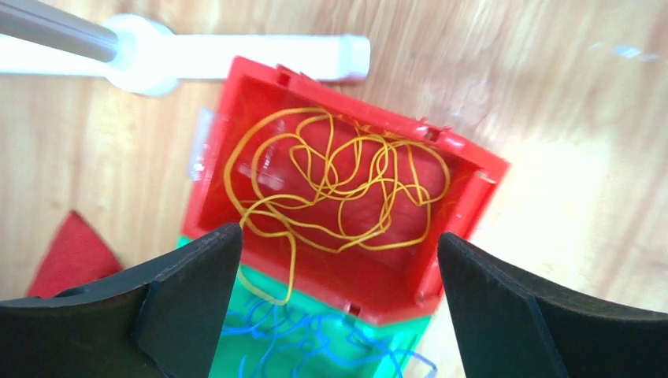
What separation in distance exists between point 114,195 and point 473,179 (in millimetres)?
317

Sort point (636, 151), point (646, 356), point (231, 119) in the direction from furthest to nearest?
point (636, 151)
point (231, 119)
point (646, 356)

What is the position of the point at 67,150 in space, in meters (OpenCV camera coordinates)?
(-0.261, -0.040, 0.322)

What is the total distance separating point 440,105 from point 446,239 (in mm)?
145

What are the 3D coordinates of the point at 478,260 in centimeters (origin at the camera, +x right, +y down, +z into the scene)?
(4.3, 2.1, 10.6)

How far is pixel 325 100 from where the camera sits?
0.19 m

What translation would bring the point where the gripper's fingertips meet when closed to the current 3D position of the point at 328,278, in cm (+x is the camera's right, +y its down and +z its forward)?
(-0.7, 3.6, 6.9)

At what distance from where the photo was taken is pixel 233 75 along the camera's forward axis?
19.5cm

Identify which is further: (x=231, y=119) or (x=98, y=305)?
(x=231, y=119)

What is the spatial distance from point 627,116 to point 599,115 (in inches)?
0.68

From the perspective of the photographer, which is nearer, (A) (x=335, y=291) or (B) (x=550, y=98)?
(A) (x=335, y=291)

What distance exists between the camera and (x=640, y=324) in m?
0.05

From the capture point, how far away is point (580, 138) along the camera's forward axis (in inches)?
9.29

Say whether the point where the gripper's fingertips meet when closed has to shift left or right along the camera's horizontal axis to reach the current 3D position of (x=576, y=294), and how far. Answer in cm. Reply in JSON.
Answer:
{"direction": "right", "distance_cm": 6.0}

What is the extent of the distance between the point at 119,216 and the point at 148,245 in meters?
0.04

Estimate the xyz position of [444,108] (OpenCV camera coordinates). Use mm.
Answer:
(77, -62, 250)

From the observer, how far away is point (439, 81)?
24.8cm

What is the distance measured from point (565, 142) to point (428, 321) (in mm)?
161

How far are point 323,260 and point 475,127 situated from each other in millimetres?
146

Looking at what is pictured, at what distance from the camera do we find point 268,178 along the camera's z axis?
28.1 cm

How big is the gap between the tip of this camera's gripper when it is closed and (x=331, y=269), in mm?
87

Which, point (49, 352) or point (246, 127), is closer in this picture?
point (49, 352)

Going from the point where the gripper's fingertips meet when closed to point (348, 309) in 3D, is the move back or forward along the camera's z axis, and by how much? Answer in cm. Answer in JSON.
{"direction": "forward", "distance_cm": 5.6}

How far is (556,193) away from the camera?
24.5cm

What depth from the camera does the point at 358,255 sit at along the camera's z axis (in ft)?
0.87

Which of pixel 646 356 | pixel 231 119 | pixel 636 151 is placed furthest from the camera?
pixel 636 151

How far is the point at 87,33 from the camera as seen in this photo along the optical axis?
0.709ft
